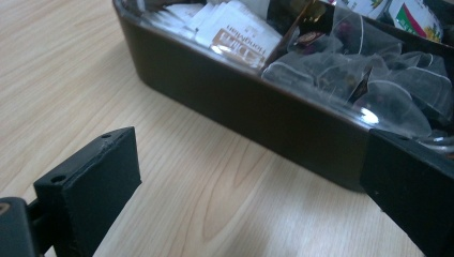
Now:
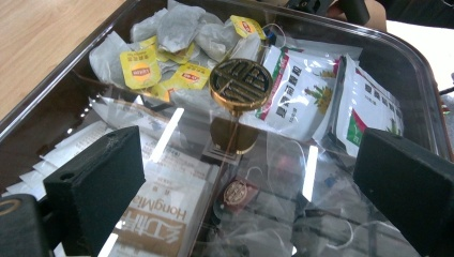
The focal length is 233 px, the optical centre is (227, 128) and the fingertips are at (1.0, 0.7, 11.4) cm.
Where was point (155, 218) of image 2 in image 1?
[245, 46]
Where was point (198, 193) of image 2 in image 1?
[274, 44]
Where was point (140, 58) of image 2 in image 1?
out of view
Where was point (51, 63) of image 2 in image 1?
out of view
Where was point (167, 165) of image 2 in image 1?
[255, 22]
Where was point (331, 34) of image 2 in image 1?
out of view
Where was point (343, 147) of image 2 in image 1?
[392, 22]
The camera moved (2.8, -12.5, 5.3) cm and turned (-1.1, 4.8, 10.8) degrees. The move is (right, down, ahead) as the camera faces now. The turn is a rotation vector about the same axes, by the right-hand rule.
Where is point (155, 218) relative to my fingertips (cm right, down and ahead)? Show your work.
Match in image 1: (245, 46)
Lens distortion: small
Without the rotation = (245, 46) rotated by (1.1, -4.8, -10.8) degrees = (209, 41)
Disparity in y = 41 - 218 = -177 px
Pixels from centre = 41 - 128 = -87 px
Depth = (focal length × move down - pixels from centre × move ahead) / disparity = (233 × (-12.5) - (-87) × 5.3) / (-177) = (-2912.5 - (-461.1)) / (-177) = -2451.4 / (-177) = 13.8 cm
Right of the camera = (x - centre x) × depth / focal length = (155 - 227) × 13.8 / 233 = -4.3 cm
Down from the camera = (y - centre y) × depth / focal length = (218 - 128) × 13.8 / 233 = 5.3 cm
From the fingertips = (right, down, depth) - fingertips = (-4.3, 5.3, 13.8) - (1.0, 0.7, 11.4) = (-5.3, 4.6, 2.4) cm
If I closed now, would that point be between the fingertips? no
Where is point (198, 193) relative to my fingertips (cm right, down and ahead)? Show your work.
Match in image 1: (274, 44)
Lens distortion: small
Without the rotation = (274, 44) rotated by (1.1, -4.8, -10.8) degrees = (238, 34)
Disparity in y = 34 - 193 = -159 px
Pixels from centre = 34 - 128 = -94 px
Depth = (focal length × move down - pixels from centre × move ahead) / disparity = (233 × (-12.5) - (-94) × 5.3) / (-159) = (-2912.5 - (-498.2)) / (-159) = -2414.3 / (-159) = 15.2 cm
Right of the camera = (x - centre x) × depth / focal length = (198 - 227) × 15.2 / 233 = -1.9 cm
Down from the camera = (y - centre y) × depth / focal length = (193 - 128) × 15.2 / 233 = 4.2 cm
From the fingertips = (right, down, depth) - fingertips = (-1.9, 4.2, 15.2) - (1.0, 0.7, 11.4) = (-2.9, 3.5, 3.8) cm
If I closed now, would that point be between the fingertips? no
